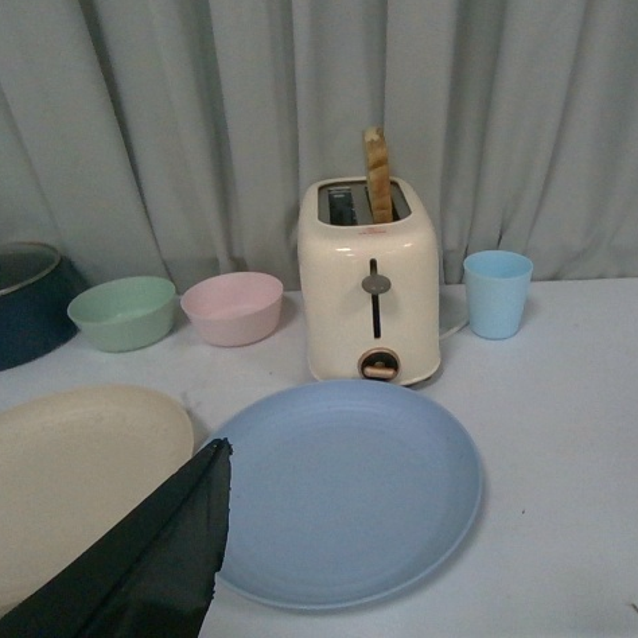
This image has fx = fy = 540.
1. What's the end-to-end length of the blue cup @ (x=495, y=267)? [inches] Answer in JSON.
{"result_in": 4.1}
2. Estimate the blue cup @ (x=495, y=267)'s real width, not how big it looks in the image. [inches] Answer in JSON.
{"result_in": 2.5}
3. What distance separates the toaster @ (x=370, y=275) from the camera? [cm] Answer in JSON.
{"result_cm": 45.8}
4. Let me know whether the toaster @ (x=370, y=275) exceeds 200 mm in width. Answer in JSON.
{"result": false}
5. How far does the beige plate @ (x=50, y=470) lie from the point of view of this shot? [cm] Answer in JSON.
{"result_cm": 45.0}
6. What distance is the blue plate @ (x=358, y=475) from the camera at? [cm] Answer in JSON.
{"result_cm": 43.6}
